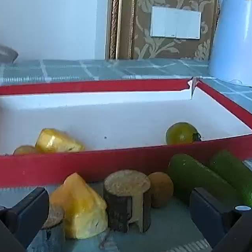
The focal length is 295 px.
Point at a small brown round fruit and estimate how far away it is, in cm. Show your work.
Pixel: (161, 195)
Opposite edges: (159, 172), (164, 206)
Size in pixels = √((164 − 159)² + (206 − 172)²) = 34 px
Real size ≈ 2.7 cm
Distance = focal length × real size ÷ size in pixels = 295 × 2.7 ÷ 34 = 23.4 cm
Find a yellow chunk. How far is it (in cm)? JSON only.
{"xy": [81, 207], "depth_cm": 18.4}
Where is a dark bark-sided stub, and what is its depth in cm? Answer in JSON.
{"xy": [48, 240], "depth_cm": 15.4}
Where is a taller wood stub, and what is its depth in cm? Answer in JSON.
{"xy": [128, 200], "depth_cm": 18.7}
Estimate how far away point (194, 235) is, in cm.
19.8
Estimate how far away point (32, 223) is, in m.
0.12
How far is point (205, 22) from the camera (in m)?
0.88
